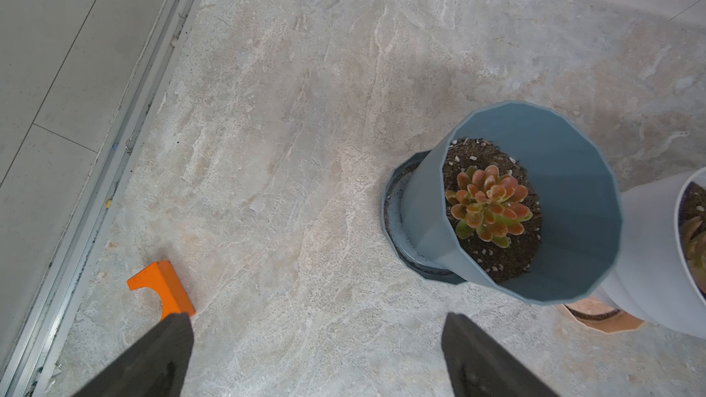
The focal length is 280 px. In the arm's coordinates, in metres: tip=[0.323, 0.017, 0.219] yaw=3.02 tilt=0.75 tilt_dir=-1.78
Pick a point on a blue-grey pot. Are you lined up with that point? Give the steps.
Blue-grey pot: at (571, 177)
Going straight down, the gripper lands at: (304, 274)
Gap right in the picture ≈ 0.221 m
Gap up in the picture ≈ 0.076 m
Picture right, in the arm's axes = (cos(yaw), sin(yaw)) = (cos(3.02), sin(3.02)) = (-0.993, 0.121)
Picture up, in the arm's axes = (-sin(yaw), cos(yaw)) = (-0.121, -0.993)
Move = gap right × picture right + gap up × picture up = 0.221 × (-0.993, 0.121) + 0.076 × (-0.121, -0.993) = (-0.229, -0.049) m
New position = tip + move = (0.323, 0.017) + (-0.229, -0.049) = (0.094, -0.032) m
Length of the move = √((-0.229)² + (-0.049)²) = 0.234 m
Lined up (within 0.02 m)? 0.234 ≥ 0.02, so no
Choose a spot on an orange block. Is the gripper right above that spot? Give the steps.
Orange block: at (157, 278)
Going straight down, the gripper lands at: (304, 274)
Gap right in the picture ≈ -0.135 m
Gap up in the picture ≈ 0.002 m
Picture right, in the arm's axes = (cos(yaw), sin(yaw)) = (cos(3.02), sin(3.02)) = (-0.993, 0.121)
Picture up, in the arm's axes = (-sin(yaw), cos(yaw)) = (-0.121, -0.993)
Move = gap right × picture right + gap up × picture up = -0.135 × (-0.993, 0.121) + 0.002 × (-0.121, -0.993) = (0.134, -0.018) m
New position = tip + move = (0.323, 0.017) + (0.134, -0.018) = (0.457, -0.001) m
Length of the move = √(0.134² + (-0.018)²) = 0.135 m
Lined up (within 0.02 m)? 0.135 ≥ 0.02, so no
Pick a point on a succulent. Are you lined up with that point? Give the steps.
Succulent: at (487, 210)
Going straight down, the gripper lands at: (304, 274)
Gap right in the picture ≈ 0.149 m
Gap up in the picture ≈ 0.051 m
Picture right, in the arm's axes = (cos(yaw), sin(yaw)) = (cos(3.02), sin(3.02)) = (-0.993, 0.121)
Picture up, in the arm's axes = (-sin(yaw), cos(yaw)) = (-0.121, -0.993)
Move = gap right × picture right + gap up × picture up = 0.149 × (-0.993, 0.121) + 0.051 × (-0.121, -0.993) = (-0.154, -0.033) m
New position = tip + move = (0.323, 0.017) + (-0.154, -0.033) = (0.169, -0.016) m
Length of the move = √((-0.154)² + (-0.033)²) = 0.157 m
Lined up (within 0.02 m)? 0.157 ≥ 0.02, so no
